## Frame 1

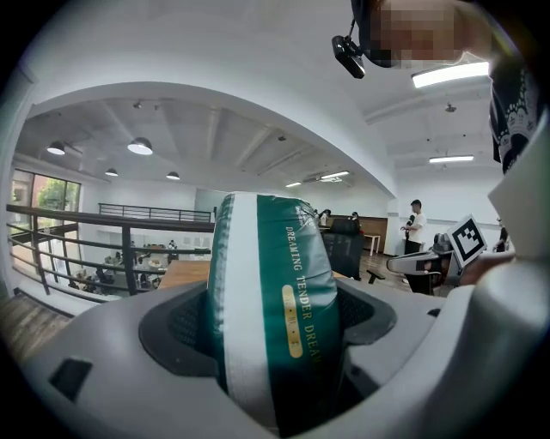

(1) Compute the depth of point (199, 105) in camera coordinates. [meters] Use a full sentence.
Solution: Point (199, 105) lies at roughly 2.36 meters from the camera.
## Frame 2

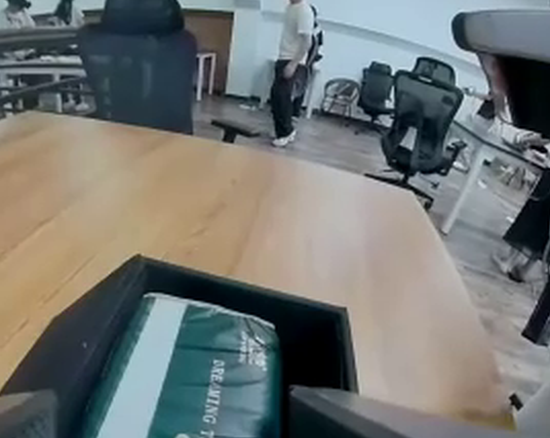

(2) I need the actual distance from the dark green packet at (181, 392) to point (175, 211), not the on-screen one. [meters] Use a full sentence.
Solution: The straight-line distance between the dark green packet at (181, 392) and point (175, 211) is 0.31 meters.
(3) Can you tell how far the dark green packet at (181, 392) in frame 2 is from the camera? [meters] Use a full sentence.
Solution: The dark green packet at (181, 392) in frame 2 is at a depth of 0.10 meters.
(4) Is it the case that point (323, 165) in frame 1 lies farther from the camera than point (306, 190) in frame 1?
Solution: no
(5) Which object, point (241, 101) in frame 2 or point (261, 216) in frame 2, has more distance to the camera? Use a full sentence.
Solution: Measured from the camera, the farther of point (241, 101) in frame 2 and point (261, 216) in frame 2 is point (241, 101) in frame 2.
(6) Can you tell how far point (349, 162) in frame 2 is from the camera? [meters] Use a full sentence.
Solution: The scene depth at point (349, 162) in frame 2 is 3.47 meters.
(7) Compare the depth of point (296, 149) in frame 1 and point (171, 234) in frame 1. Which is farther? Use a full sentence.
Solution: Checking point (296, 149) in frame 1 against point (171, 234) in frame 1, the farther from the camera turns out to be point (171, 234) in frame 1.
